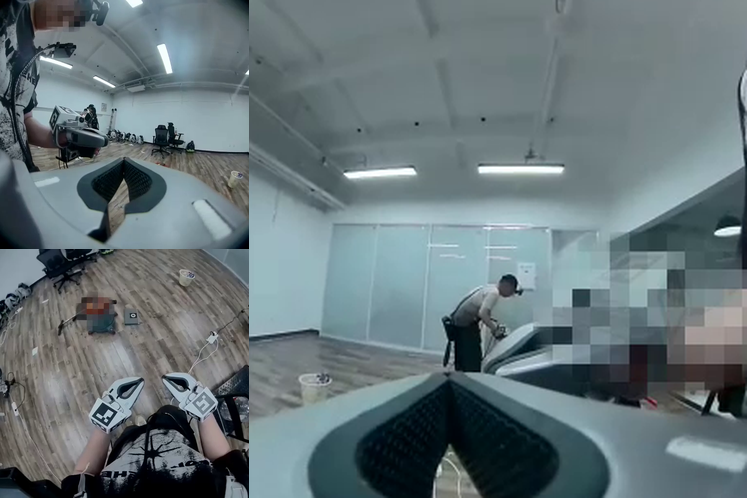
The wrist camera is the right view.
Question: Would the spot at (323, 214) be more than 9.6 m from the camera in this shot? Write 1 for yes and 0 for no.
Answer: 0

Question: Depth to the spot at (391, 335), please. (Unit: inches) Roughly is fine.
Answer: 162 in

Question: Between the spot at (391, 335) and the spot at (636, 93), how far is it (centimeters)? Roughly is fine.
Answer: 558 cm

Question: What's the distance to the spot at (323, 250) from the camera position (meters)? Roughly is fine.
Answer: 4.33 m

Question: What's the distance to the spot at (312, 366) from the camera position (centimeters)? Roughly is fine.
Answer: 236 cm

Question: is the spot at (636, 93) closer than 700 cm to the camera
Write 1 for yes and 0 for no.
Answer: 1

